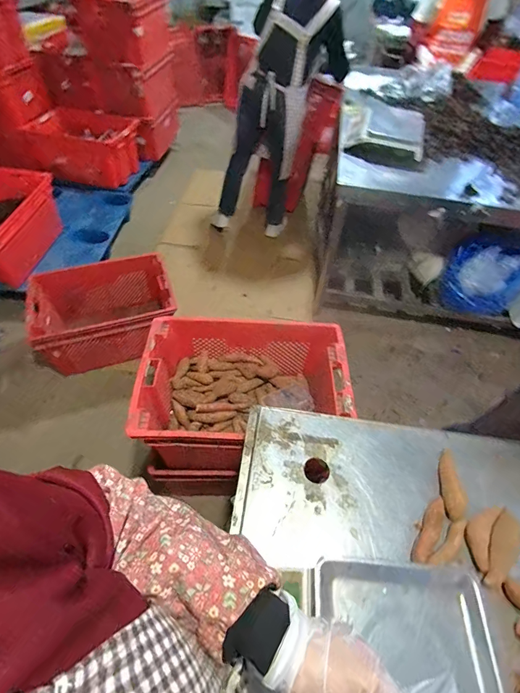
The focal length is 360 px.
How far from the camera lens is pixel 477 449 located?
2.434 feet

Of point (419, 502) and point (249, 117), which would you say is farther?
point (249, 117)

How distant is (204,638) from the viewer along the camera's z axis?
0.992ft

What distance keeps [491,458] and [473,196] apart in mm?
1204

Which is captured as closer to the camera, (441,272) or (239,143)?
(441,272)

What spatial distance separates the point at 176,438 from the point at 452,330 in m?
1.636

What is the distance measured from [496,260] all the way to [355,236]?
668 millimetres

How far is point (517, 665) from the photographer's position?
1.807ft

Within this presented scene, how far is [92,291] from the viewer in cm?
180.9

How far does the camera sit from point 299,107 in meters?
1.883

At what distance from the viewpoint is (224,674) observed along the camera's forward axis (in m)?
0.300

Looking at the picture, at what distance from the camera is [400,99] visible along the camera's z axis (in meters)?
2.036

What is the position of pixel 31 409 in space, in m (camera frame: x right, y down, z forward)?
(-1.065, 0.295, 1.662)

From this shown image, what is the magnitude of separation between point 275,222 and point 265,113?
696 millimetres

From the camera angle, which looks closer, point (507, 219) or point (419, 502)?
point (419, 502)

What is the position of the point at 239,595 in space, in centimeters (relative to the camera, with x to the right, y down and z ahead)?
(-1.8, 21.0, 30.2)

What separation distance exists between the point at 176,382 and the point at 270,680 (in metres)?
1.031

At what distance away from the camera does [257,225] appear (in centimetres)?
247.2

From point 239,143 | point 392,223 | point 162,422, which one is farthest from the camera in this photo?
point 239,143

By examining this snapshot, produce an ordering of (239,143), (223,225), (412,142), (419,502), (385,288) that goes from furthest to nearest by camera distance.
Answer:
(223,225) → (239,143) → (385,288) → (412,142) → (419,502)

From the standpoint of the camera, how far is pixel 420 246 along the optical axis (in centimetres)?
187.0

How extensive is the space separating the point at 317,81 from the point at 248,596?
2431mm

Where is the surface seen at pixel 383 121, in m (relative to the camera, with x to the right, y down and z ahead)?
(0.571, -1.041, 1.651)
